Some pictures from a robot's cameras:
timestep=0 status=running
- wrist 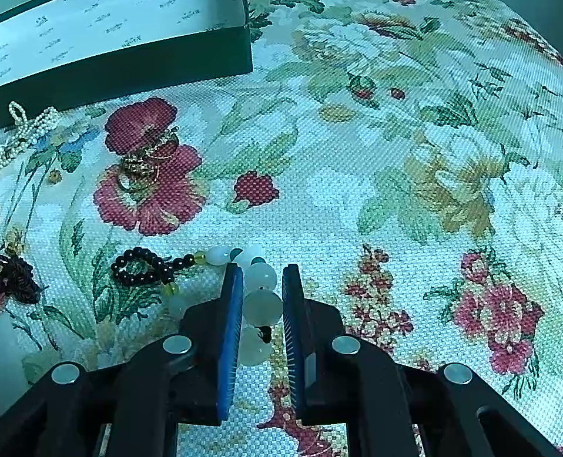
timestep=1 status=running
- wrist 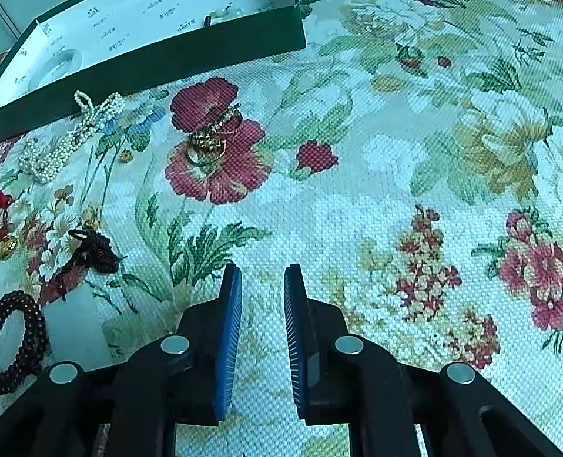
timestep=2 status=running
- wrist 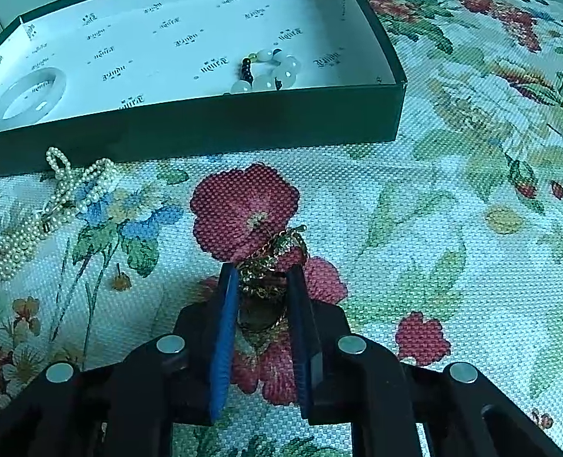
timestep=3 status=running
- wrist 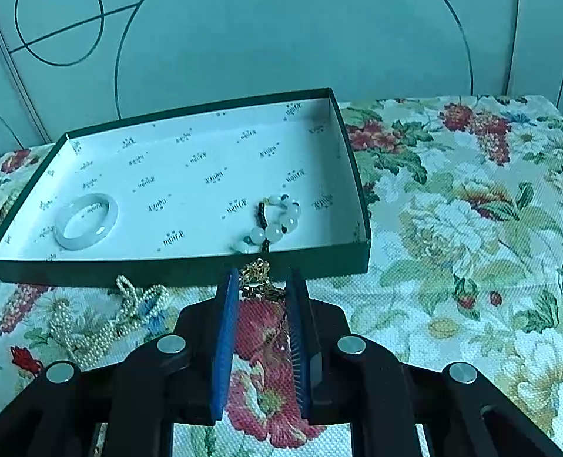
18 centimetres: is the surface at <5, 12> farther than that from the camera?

Yes

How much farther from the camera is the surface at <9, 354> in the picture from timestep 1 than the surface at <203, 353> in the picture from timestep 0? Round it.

8 centimetres

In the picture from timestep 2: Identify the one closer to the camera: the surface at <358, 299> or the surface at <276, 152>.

The surface at <358, 299>

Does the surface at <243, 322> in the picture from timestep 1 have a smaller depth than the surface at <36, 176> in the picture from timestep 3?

Yes

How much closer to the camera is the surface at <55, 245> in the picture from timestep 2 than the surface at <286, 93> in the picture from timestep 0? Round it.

6 centimetres

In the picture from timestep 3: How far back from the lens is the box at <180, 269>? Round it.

23 centimetres

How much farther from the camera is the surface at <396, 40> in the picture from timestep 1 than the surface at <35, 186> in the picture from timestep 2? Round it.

4 centimetres

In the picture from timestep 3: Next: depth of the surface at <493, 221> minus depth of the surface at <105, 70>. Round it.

-16 centimetres

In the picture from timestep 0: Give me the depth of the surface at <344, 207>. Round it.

16 centimetres

